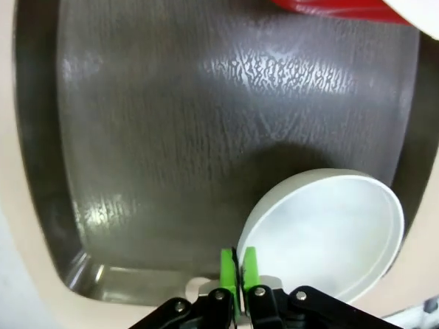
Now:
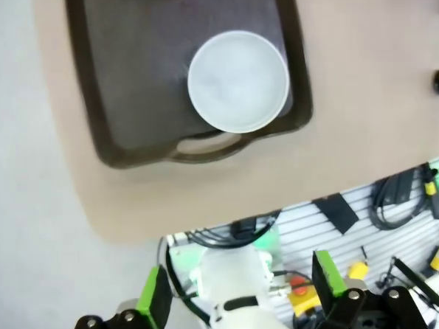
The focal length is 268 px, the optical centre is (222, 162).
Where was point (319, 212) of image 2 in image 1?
hidden
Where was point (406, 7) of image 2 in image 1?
out of view
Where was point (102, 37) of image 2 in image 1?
[98, 120]
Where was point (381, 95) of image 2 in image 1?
out of view
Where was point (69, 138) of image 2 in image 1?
[32, 253]
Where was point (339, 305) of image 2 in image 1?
on the gripper
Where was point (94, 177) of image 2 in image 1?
[67, 301]
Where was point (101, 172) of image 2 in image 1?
[78, 300]
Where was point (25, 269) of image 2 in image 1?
out of view
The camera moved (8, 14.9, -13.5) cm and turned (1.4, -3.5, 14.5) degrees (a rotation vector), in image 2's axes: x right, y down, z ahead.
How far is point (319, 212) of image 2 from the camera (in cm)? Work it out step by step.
Same point in image 1: hidden, so can't triangulate
Depth by eye ~ 59.4 cm
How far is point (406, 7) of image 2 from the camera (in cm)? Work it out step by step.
Same point in image 1: out of view, so can't triangulate
Depth by eye ~ 32.2 cm
